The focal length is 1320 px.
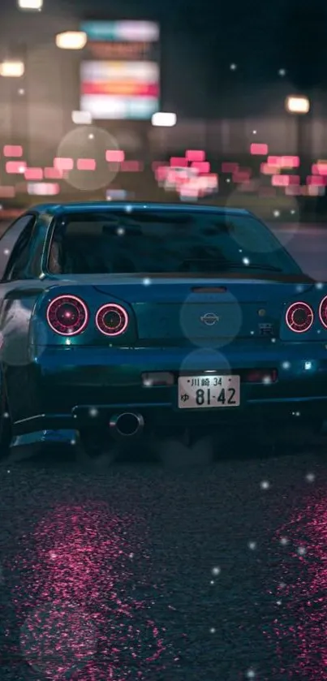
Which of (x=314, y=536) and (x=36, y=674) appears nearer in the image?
(x=36, y=674)

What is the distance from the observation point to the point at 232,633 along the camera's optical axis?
13.8ft

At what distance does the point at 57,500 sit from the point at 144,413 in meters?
0.75

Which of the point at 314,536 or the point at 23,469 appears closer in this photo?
the point at 314,536

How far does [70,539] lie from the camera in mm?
5496

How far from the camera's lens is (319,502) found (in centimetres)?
621

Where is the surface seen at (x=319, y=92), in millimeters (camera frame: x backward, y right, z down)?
(-77062, 9068, -14452)

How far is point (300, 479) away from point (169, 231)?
1784mm

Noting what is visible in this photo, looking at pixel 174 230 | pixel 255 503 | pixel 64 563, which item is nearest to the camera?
pixel 64 563

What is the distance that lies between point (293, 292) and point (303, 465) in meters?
0.94

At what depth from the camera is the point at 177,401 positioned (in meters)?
6.77

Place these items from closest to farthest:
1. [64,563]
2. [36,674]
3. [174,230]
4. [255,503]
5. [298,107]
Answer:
[36,674]
[64,563]
[255,503]
[174,230]
[298,107]

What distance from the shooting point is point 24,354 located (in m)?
6.88

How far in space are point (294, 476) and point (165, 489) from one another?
0.74 meters

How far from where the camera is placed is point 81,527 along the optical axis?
18.7ft

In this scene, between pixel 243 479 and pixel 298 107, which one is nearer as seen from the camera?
pixel 243 479

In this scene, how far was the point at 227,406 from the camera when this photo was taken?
6.82m

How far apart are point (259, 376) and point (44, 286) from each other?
3.99ft

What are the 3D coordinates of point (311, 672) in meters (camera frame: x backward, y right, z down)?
(-3.80, 0.43, 0.95)

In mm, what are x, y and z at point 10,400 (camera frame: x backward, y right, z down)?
(-7031, -814, 319)

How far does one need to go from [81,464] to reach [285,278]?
4.90ft

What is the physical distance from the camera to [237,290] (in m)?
6.86

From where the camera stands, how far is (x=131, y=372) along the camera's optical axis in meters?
6.75
